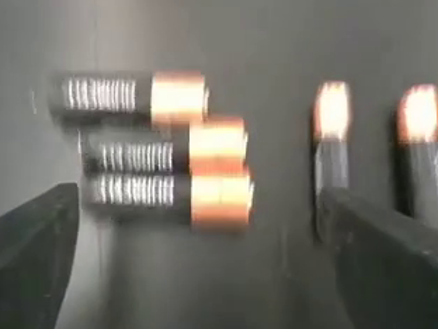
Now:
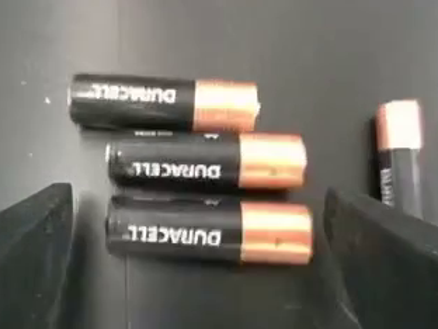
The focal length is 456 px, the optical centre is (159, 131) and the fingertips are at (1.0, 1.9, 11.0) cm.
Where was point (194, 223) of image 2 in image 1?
[154, 201]
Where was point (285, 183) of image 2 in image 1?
[230, 163]
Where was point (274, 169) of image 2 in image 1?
[218, 154]
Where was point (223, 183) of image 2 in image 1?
[176, 168]
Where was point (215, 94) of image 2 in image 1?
[168, 91]
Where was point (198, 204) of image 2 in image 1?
[156, 186]
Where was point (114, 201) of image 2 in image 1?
[88, 185]
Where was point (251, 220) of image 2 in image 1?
[200, 198]
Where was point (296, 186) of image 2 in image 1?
[240, 165]
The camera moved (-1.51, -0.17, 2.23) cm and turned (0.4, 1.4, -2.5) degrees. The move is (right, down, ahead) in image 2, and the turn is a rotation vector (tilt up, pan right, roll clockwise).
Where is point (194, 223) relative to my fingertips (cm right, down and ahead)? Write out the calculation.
Same point in image 1: (154, 201)
Lens distortion: small
With the camera's turn undone = (154, 201) rotated by (-0.4, -1.4, 2.5) degrees = (140, 204)
Parallax in x = 140 - 194 = -54 px
Pixels from centre = 140 - 159 = -19 px
Depth = (focal length * move right - pixels from centre * move ahead) / parallax = (456 * (-1.51) - (-19) * 2.23) / (-54) = (-688.56 - (-42.37)) / (-54) = -646.19 / (-54) = 12.0 cm
Right of the camera = (x - centre x) * depth / focal length = (194 - 159) * 12.0 / 456 = 0.9 cm
Down from the camera = (y - centre y) * depth / focal length = (223 - 131) * 12.0 / 456 = 2.4 cm
From the fingertips = (right, down, depth) - fingertips = (0.9, 2.4, 12.0) - (1.0, 1.9, 11.0) = (-0.1, 0.5, 1.0) cm
Would closing now pinch that exact spot? maybe
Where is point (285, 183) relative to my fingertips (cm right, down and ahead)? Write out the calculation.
Same point in image 1: (230, 163)
Lens distortion: small
With the camera's turn undone = (230, 163) rotated by (-0.4, -1.4, 2.5) degrees = (217, 169)
Parallax in x = 217 - 285 = -68 px
Pixels from centre = 217 - 159 = 58 px
Depth = (focal length * move right - pixels from centre * move ahead) / parallax = (456 * (-1.51) - 58 * 2.23) / (-68) = (-688.56 - 129.34) / (-68) = -817.9 / (-68) = 12.0 cm
Right of the camera = (x - centre x) * depth / focal length = (285 - 159) * 12.0 / 456 = 3.3 cm
Down from the camera = (y - centre y) * depth / focal length = (183 - 131) * 12.0 / 456 = 1.4 cm
From the fingertips = (right, down, depth) - fingertips = (3.3, 1.4, 12.0) - (1.0, 1.9, 11.0) = (2.3, -0.5, 1.0) cm
Would closing now pinch that exact spot? maybe
